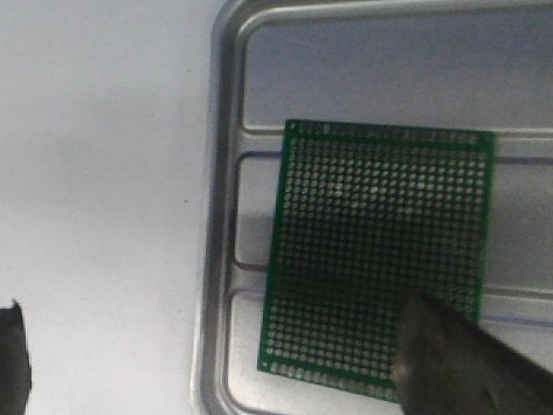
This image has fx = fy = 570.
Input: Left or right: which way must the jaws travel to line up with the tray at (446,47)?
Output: Right.
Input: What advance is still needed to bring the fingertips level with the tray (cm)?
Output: 7.7 cm.
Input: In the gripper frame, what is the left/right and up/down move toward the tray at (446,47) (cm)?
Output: Right 6.9 cm and up 4.9 cm.
